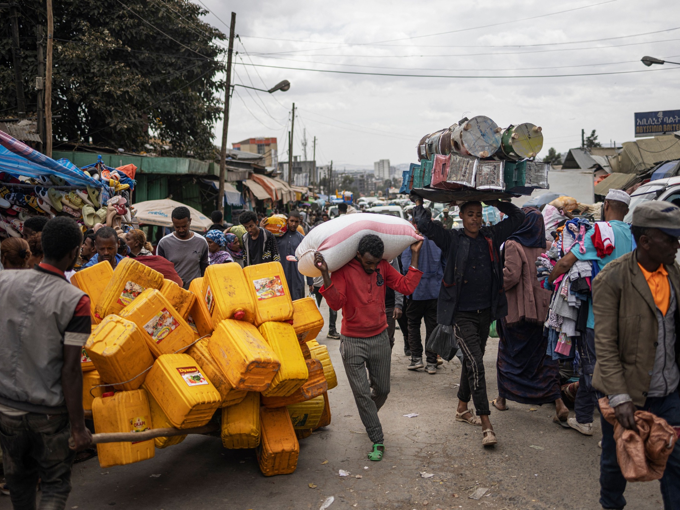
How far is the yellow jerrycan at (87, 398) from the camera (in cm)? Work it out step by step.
Edge pixels: (91, 370), (91, 409)
Actual size ≈ 26.7 cm
Size in the image = 409 - 370 = 39 px
Focal length ≈ 580 px
Distance from the camera = focal length * actual size / size in the image = 580 * 26.7 / 39 = 397.1 cm
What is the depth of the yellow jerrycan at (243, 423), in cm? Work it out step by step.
Edge pixels: (248, 391), (248, 448)
Actual size ≈ 37.0 cm
Size in the image = 448 - 391 = 57 px
Distance from the camera = focal length * actual size / size in the image = 580 * 37.0 / 57 = 376.5 cm
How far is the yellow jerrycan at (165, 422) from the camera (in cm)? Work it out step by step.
Edge pixels: (147, 393), (185, 437)
Actual size ≈ 36.5 cm
Size in the image = sqrt((185 - 147)^2 + (437 - 393)^2) = 58 px
Distance from the camera = focal length * actual size / size in the image = 580 * 36.5 / 58 = 365.0 cm
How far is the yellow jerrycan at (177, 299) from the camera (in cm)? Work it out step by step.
Edge pixels: (160, 289), (191, 307)
Actual size ≈ 25.4 cm
Size in the image = sqrt((191 - 160)^2 + (307 - 289)^2) = 36 px
Distance from the camera = focal length * actual size / size in the image = 580 * 25.4 / 36 = 409.2 cm
